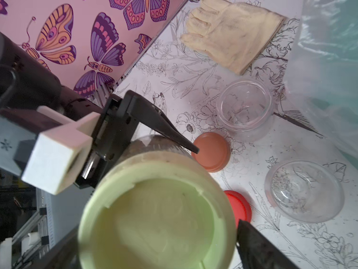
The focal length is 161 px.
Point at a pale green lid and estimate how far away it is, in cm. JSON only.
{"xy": [157, 230], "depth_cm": 9.0}
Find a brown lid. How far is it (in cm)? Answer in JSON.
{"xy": [212, 150], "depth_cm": 34.7}
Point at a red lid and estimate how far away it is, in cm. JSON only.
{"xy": [238, 208], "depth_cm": 28.9}
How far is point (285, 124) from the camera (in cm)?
30.0
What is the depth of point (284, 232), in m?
0.271
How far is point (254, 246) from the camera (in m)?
0.078
